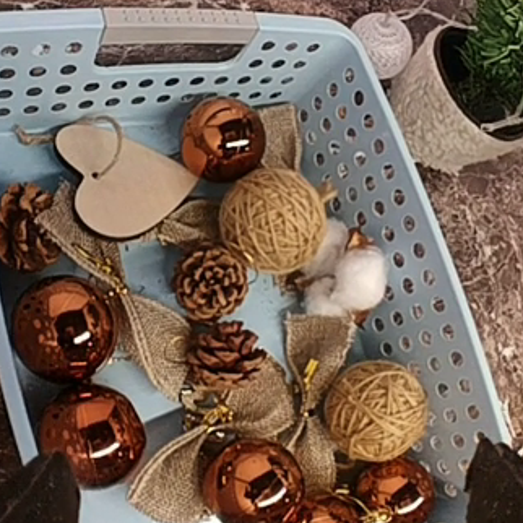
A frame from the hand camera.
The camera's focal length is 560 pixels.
Q1. After the wrist spins the camera half a turn around its viewing axis, where would the little pinecone at pixel x=226, y=356 be relative to the wooden heart: left or right?
A1. left

Q2. Would sliding the wooden heart leftward in the image start closing the horizontal gap to the little pinecone at pixel x=226, y=356?
A2. no

Q3. Which of the wooden heart or the little pinecone at pixel x=226, y=356 has the larger y coordinate if y increases upward in the image?
A3. the wooden heart

Q4. In pixel coordinates where y counts downward from the top row, which of the wooden heart or the little pinecone at pixel x=226, y=356 has the larger y value?
A4. the little pinecone

